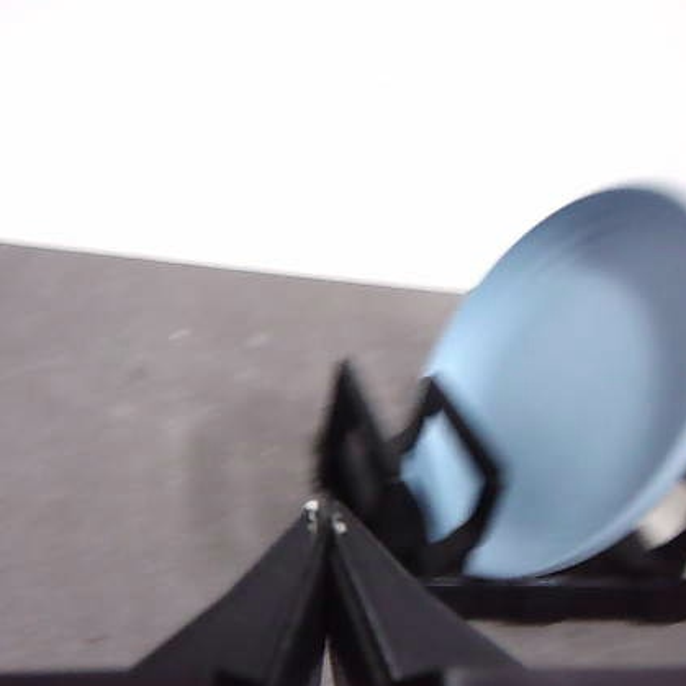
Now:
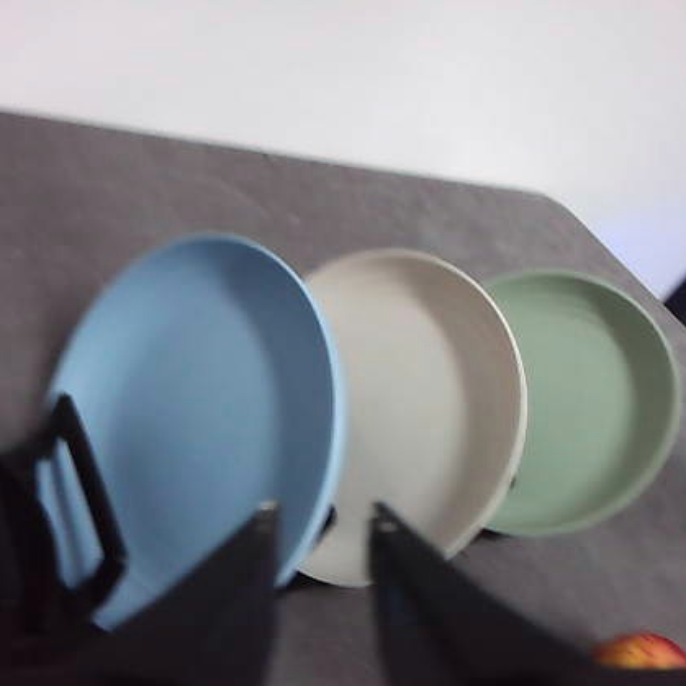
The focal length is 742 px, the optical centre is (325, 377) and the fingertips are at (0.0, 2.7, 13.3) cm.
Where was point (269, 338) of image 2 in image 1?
[648, 292]
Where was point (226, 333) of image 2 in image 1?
[598, 304]
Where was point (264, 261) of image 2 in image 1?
[651, 203]
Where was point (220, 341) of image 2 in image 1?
[593, 308]
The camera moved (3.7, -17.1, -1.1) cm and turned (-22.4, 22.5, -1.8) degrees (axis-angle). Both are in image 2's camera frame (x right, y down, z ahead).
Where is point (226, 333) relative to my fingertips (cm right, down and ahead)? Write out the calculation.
Same point in image 1: (598, 304)
Lens distortion: small
Corrected for the turn = (598, 304) rotated by (22.4, -22.5, 1.8) degrees = (312, 0)
Disparity in y = 0 - 333 = -333 px
Pixels from centre = 0 - 377 = -377 px
Depth = (focal length · move down - pixels from centre · move ahead) / disparity = (742 · (-17.1) - (-377) · (-1.1)) / (-333) = (-12688.2 - 414.7) / (-333) = -13102.9 / (-333) = 39.3 cm
Right of the camera = (x - centre x) · depth / focal length = (226 - 325) · 39.3 / 742 = -5.2 cm
Down from the camera = (y - centre y) · depth / focal length = (333 - 377) · 39.3 / 742 = -2.3 cm
Offset = (right, down, depth) - fingertips = (-5.2, -2.3, 39.3) - (0.0, 2.7, 13.3) = (-5.2, -5.0, 26.0) cm
Would closing now pinch that exact spot? no
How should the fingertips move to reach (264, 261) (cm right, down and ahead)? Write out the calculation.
Same point in image 1: (651, 203)
Lens distortion: small
Corrected for the turn = (651, 203) rotated by (22.4, -22.5, 1.8) degrees = (376, -112)
Disparity in y = -112 - 261 = -373 px
Pixels from centre = -112 - 377 = -489 px
Depth = (focal length · move down - pixels from centre · move ahead) / disparity = (742 · (-17.1) - (-489) · (-1.1)) / (-373) = (-12688.2 - 537.9) / (-373) = -13226.1 / (-373) = 35.5 cm
Right of the camera = (x - centre x) · depth / focal length = (264 - 325) · 35.5 / 742 = -2.9 cm
Down from the camera = (y - centre y) · depth / focal length = (261 - 377) · 35.5 / 742 = -5.5 cm
Offset = (right, down, depth) - fingertips = (-2.9, -5.5, 35.5) - (0.0, 2.7, 13.3) = (-2.9, -8.2, 22.2) cm
Would closing now pinch that exact spot? no
